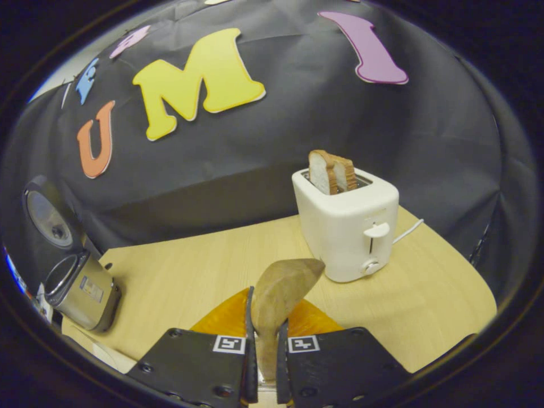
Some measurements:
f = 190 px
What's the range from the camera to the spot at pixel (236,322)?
3.3 in
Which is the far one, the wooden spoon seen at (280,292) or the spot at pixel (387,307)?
The spot at pixel (387,307)
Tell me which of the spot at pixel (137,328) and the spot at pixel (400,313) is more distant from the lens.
The spot at pixel (137,328)
